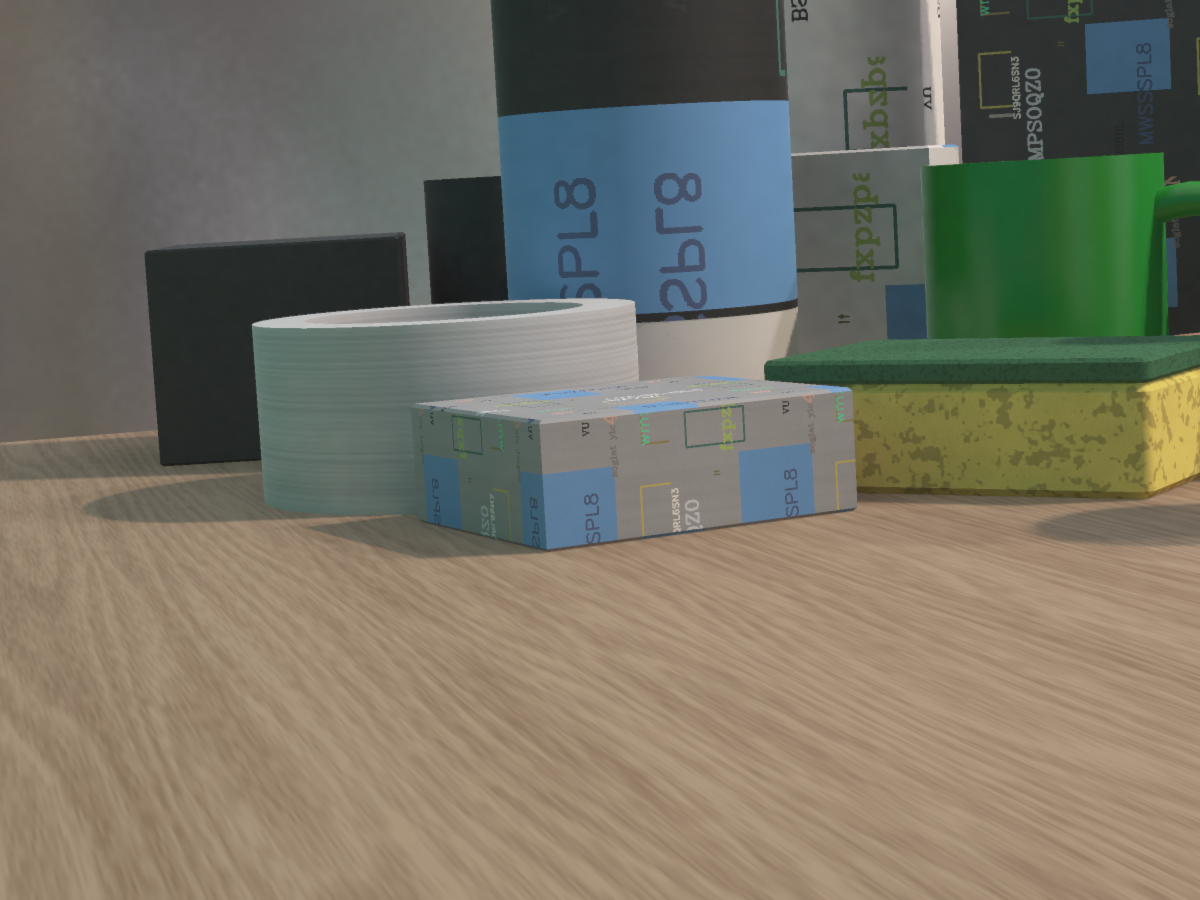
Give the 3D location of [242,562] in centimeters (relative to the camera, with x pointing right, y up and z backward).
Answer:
(-8.1, -2.5, -55.4)

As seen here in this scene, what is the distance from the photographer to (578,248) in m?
0.707

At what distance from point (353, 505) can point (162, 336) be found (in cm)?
16.3

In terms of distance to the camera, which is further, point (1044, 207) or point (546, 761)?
point (1044, 207)

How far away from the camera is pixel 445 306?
70.3cm

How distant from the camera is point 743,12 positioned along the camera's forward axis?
0.706m

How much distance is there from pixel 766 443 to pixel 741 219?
15.6 cm

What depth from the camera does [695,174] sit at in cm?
70.1

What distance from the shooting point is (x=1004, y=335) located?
0.702 m

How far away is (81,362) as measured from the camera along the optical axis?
4.321 m

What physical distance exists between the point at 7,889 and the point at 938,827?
114 mm

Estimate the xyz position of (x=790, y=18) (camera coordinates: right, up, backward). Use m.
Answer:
(0.067, 0.152, -0.860)

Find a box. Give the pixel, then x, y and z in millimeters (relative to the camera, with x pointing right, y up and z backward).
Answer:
(634, 459), at (8, -2, -551)

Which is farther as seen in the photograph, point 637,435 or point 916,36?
point 916,36

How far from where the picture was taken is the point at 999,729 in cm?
35.1

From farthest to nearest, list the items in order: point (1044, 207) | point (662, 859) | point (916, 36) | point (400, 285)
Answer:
point (916, 36) → point (400, 285) → point (1044, 207) → point (662, 859)

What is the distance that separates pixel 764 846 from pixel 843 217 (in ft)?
1.717

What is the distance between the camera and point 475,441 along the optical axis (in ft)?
1.868
